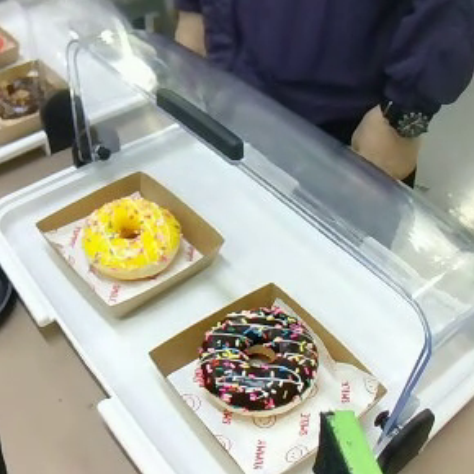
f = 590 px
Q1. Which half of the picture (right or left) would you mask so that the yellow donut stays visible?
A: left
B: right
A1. B

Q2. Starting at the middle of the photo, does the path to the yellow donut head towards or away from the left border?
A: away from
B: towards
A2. B

